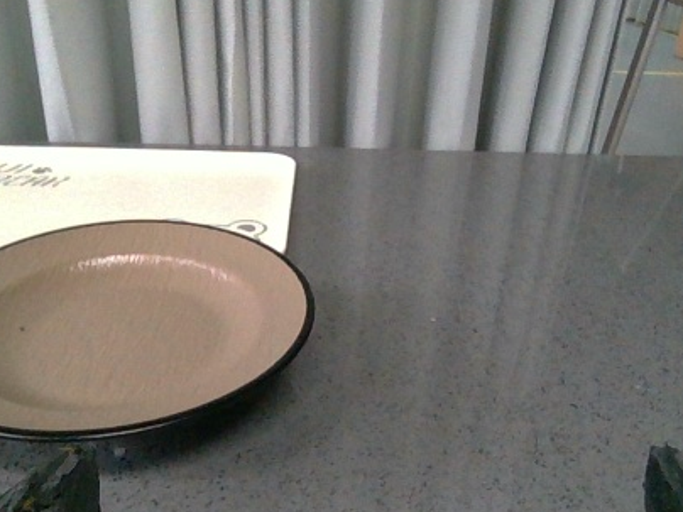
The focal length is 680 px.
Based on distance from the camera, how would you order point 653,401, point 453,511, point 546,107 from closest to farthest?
point 453,511 → point 653,401 → point 546,107

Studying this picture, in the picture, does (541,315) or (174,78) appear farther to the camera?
(174,78)

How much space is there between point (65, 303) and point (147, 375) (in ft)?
0.322

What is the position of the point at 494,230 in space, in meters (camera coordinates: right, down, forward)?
(0.137, -0.022, 0.618)

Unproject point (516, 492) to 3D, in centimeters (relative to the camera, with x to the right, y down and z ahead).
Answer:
(8.5, 11.5, 32.3)

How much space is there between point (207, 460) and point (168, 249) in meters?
0.178

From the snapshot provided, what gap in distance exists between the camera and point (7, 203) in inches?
24.23

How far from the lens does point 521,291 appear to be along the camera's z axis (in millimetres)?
514

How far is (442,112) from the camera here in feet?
2.701

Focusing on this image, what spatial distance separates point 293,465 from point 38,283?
0.218 metres

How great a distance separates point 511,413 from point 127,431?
21.4cm

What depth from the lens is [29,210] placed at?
0.605m

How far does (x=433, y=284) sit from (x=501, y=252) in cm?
8.9

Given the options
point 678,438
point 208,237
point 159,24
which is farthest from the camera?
point 159,24

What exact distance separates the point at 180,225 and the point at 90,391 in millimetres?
150

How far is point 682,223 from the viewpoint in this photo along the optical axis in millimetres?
652

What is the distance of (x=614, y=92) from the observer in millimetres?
835

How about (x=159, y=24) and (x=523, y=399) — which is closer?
(x=523, y=399)

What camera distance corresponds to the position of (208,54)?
2.516ft

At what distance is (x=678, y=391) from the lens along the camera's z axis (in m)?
0.407

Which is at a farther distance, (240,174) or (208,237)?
(240,174)

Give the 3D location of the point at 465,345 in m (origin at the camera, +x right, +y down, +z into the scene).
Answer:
(0.081, 0.059, 0.441)

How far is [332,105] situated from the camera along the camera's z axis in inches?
32.44
